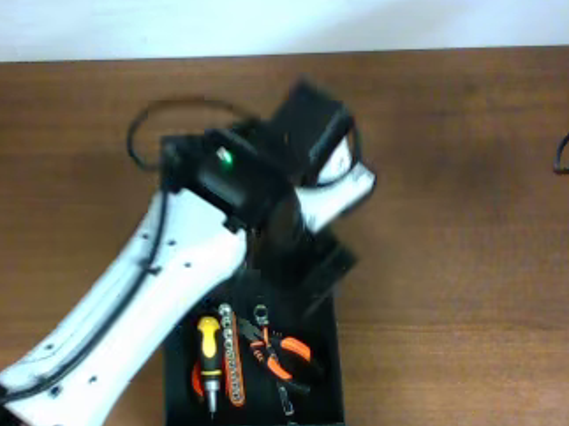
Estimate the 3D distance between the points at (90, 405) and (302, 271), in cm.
28.2
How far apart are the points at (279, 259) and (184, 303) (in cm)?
18.1
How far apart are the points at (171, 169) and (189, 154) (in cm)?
1.7
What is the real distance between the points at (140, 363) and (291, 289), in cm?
22.0
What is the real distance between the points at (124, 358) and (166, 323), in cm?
4.2
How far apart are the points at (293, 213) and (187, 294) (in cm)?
10.6
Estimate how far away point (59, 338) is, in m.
0.481
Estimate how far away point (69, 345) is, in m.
0.477
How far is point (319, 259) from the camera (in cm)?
68.6
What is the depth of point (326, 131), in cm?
59.7
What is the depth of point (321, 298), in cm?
70.1
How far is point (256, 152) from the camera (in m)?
0.531
